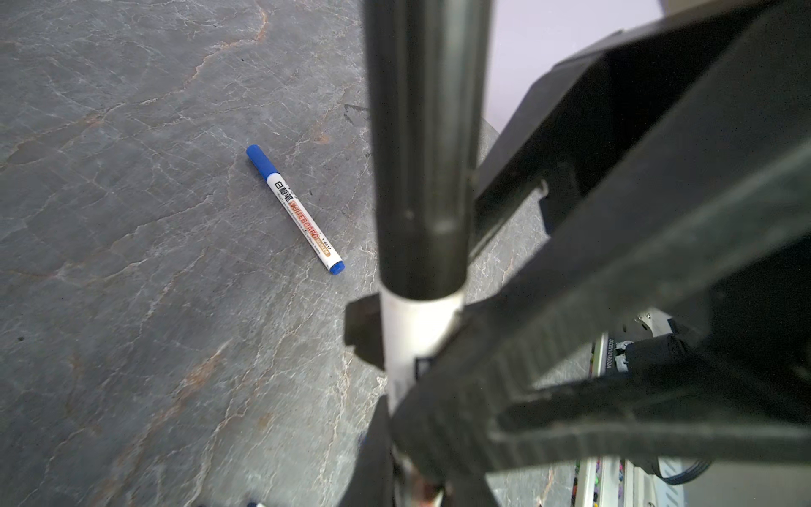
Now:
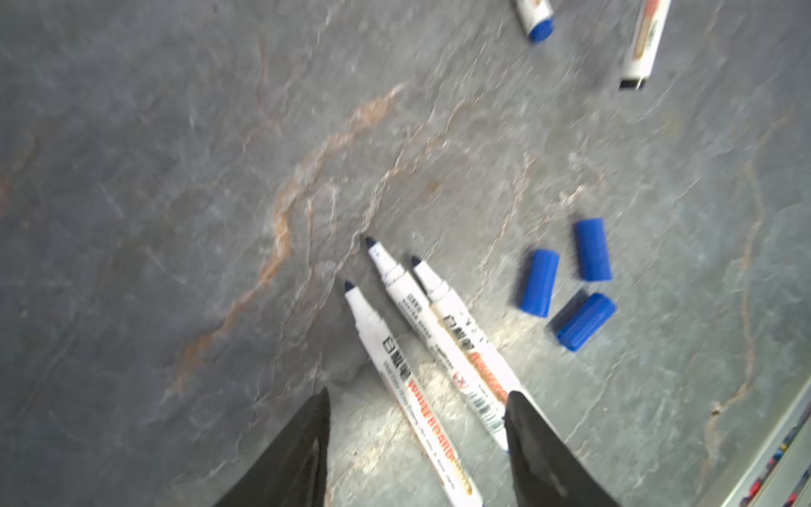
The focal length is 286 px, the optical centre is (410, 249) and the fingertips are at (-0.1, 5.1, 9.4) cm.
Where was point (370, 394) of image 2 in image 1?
out of view
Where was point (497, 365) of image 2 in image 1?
out of view
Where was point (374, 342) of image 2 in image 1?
out of view
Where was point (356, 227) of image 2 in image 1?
[186, 498]
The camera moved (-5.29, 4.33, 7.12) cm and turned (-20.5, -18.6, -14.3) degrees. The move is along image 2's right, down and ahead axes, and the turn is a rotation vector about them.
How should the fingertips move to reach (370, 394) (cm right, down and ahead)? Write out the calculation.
In image 1: out of view, so can't triangulate
Depth ≈ 14.3 cm
Right of the camera ≈ -2.0 cm
Down from the camera ≈ 6.8 cm
Offset = (right, down, depth) - fingertips = (-2.0, 6.8, 14.3) - (-0.1, 5.1, 9.4) = (-1.9, 1.7, 4.9) cm
Between the fingers? no
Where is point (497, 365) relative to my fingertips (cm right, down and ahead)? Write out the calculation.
In image 1: out of view, so can't triangulate
Depth ≈ 14.4 cm
Right of the camera ≈ 4.4 cm
Down from the camera ≈ 5.4 cm
Offset = (right, down, depth) - fingertips = (4.4, 5.4, 14.4) - (-0.1, 5.1, 9.4) = (4.5, 0.3, 5.0) cm
Between the fingers? no
